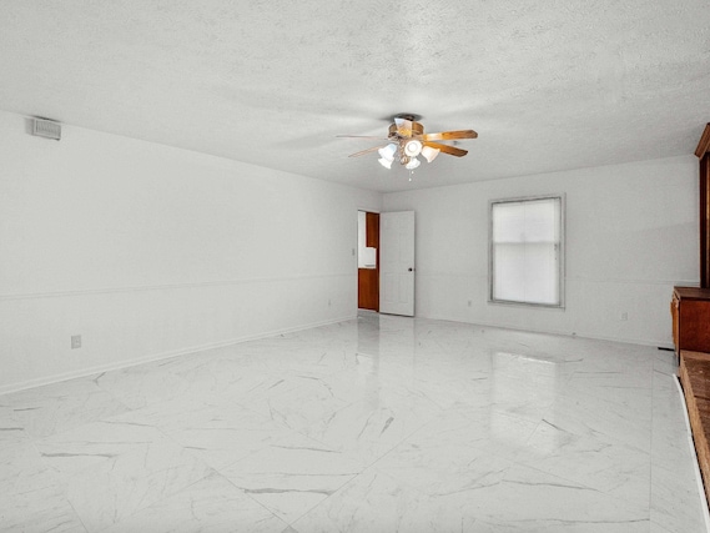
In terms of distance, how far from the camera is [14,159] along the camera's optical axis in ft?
11.0

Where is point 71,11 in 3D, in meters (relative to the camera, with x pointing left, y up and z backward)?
(1.48, 1.33, -2.00)

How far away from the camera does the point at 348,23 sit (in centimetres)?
214

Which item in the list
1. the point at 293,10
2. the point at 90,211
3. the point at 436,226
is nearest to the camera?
the point at 293,10

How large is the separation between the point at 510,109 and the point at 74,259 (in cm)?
427

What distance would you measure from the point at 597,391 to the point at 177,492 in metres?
3.44

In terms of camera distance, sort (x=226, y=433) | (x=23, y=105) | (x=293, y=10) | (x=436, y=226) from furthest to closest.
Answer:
(x=436, y=226), (x=23, y=105), (x=226, y=433), (x=293, y=10)

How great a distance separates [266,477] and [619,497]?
1815 mm

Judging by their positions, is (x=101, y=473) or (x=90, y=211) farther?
(x=90, y=211)

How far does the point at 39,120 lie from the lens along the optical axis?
3.44 m

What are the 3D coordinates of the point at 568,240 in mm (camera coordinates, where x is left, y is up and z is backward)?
(-3170, 390, -6023)

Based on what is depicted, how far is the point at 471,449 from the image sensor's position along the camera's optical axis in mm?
2485

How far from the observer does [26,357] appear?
11.3 feet

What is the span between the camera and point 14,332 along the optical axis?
11.0 ft

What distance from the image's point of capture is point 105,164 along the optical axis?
12.9 feet

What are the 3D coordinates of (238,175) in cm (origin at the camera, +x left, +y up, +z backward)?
(157, 123, -526)

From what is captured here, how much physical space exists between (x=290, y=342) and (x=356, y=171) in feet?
8.75

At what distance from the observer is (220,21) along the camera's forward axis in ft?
6.94

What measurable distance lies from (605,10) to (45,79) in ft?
11.7

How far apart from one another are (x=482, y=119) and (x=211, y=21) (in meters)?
2.49

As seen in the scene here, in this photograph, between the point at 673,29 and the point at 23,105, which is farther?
the point at 23,105

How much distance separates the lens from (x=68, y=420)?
2786mm

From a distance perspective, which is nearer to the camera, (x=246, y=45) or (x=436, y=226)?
(x=246, y=45)
